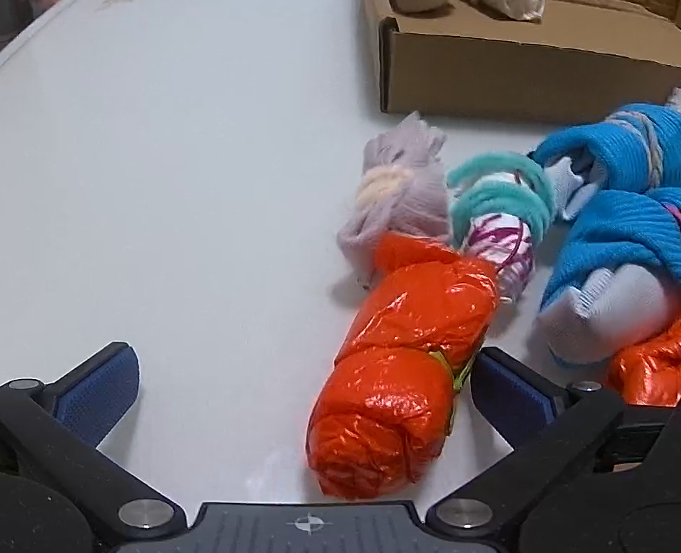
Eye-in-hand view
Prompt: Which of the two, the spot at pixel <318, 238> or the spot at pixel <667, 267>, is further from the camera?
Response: The spot at pixel <318, 238>

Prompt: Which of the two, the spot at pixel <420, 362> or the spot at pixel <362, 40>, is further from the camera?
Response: The spot at pixel <362, 40>

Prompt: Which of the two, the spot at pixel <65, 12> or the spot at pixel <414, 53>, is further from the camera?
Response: The spot at pixel <65, 12>

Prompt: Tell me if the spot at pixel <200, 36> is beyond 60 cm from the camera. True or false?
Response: False

